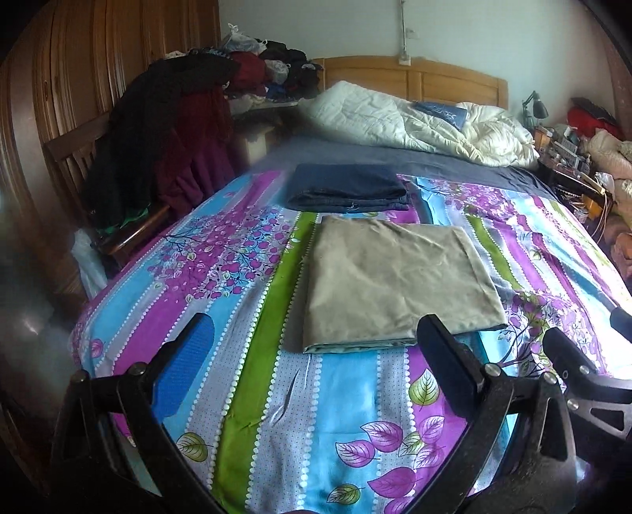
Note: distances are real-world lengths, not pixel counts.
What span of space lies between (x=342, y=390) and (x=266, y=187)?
61.4cm

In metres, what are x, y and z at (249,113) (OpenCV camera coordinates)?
(-0.374, -0.800, 1.205)

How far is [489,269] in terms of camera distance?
397 millimetres

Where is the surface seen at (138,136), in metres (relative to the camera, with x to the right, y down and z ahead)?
(-0.648, -0.429, 0.648)

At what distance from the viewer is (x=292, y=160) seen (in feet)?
3.138

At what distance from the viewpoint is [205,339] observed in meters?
0.094

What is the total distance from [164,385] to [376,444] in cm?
24.5

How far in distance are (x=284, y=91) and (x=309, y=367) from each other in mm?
1535

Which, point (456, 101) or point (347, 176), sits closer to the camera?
point (347, 176)

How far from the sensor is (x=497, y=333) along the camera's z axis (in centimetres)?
27.9

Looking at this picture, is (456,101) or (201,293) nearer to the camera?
(201,293)

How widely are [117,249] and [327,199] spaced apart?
0.778 meters

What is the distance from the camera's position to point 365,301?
1.104 ft

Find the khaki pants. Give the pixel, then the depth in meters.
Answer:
[391, 281], 0.366 meters

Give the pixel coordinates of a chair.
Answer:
[78, 140]

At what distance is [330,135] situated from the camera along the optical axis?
1.169 m

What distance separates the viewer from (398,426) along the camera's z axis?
212 millimetres

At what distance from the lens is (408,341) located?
290 millimetres

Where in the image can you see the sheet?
[245,395]

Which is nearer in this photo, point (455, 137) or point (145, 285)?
point (145, 285)
